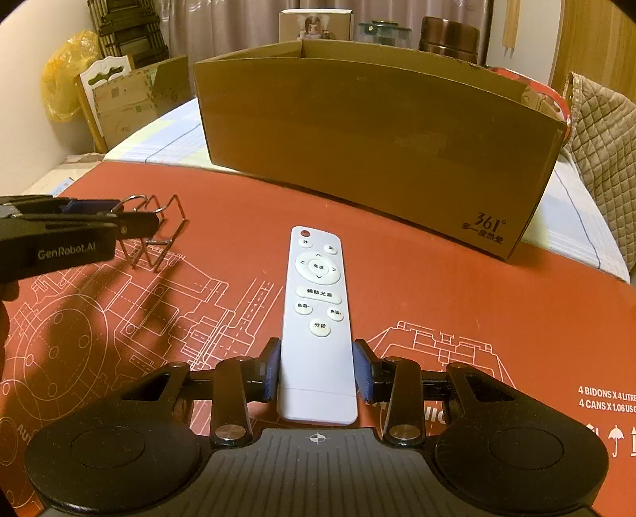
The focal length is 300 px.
Ignore everything else; how wide is the white remote at pixel 317,381?
=> 3.4 centimeters
How distant is the brown cardboard box at pixel 449,146 from the white remote at pixel 317,381?
=> 17.4 centimeters
Depth reading at the white remote at pixel 317,381?
=> 12.5 centimeters
